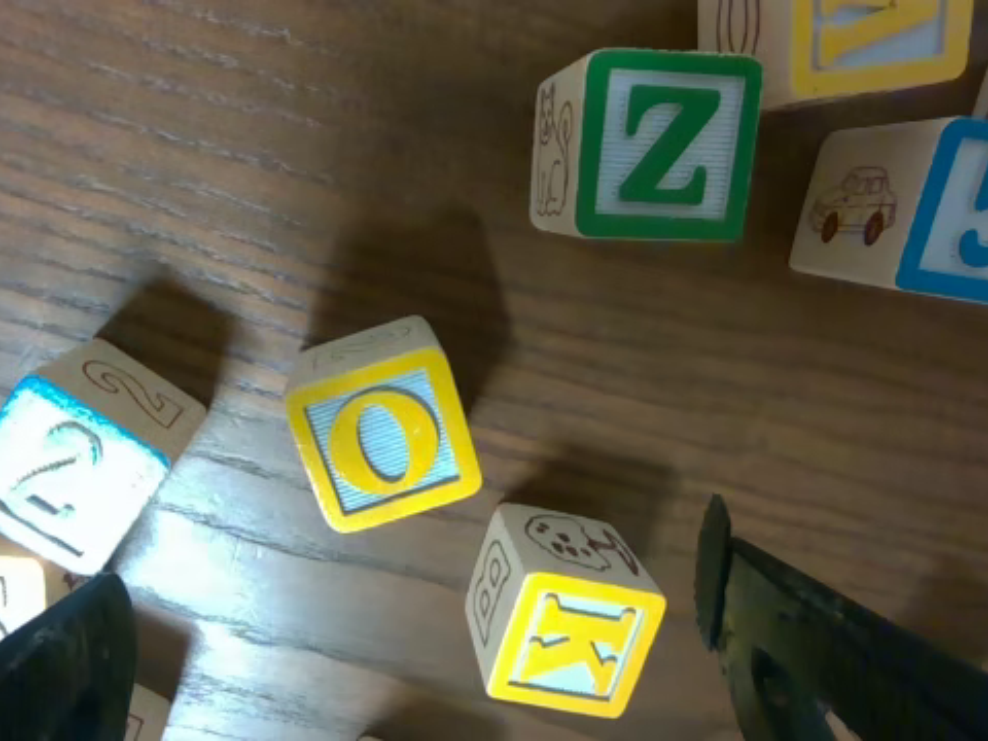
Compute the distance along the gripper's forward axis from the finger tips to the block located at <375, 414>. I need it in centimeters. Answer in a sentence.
Along the gripper's pointing direction, the block located at <375, 414> lies ahead of the fingertips by 3.5 centimetres.

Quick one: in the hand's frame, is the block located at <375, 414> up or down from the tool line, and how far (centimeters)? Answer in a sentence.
In the end effector frame, the vertical misalignment between the approach axis and the block located at <375, 414> is 1.3 centimetres up.

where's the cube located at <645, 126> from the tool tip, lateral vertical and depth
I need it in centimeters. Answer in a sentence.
I can touch the cube located at <645, 126> with my fingertips by moving 4.0 centimetres right, 6.2 centimetres up and 4.5 centimetres forward.

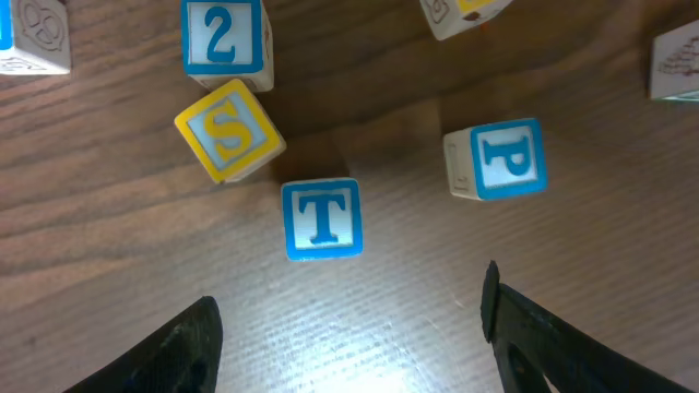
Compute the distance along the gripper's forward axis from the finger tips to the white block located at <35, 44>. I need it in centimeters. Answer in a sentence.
Along the gripper's pointing direction, the white block located at <35, 44> lies ahead of the fingertips by 7.7 centimetres.

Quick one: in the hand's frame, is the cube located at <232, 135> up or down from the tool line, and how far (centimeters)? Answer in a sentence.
In the end effector frame, the vertical misalignment between the approach axis and the cube located at <232, 135> is 3.5 centimetres up.

